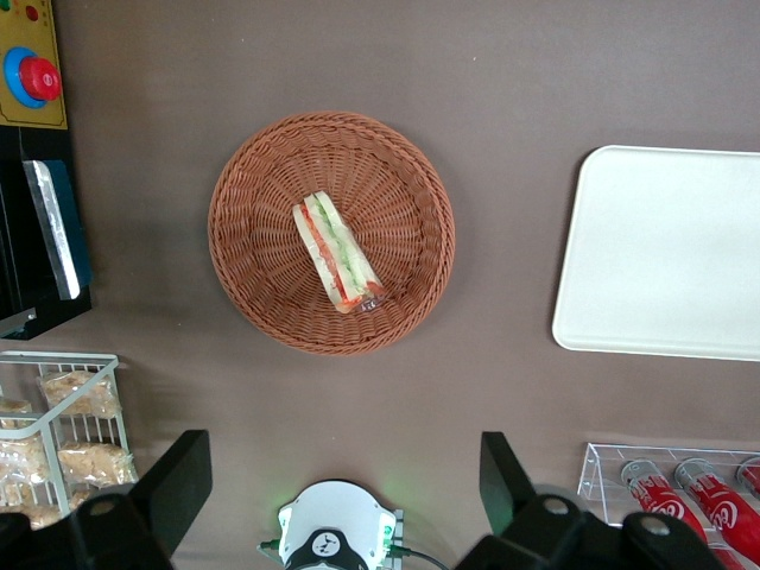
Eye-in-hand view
How far in front of the end effector tip, along its axis, is the sandwich (centimeters)?
Answer: 35.7 centimetres along the approach axis.
Would lining up on the sandwich mean heading right?
Answer: no
Vertically, in the gripper's view, how far is the sandwich from the jaws' center line (centimeters)?
Answer: Target offset 3.6 centimetres up.
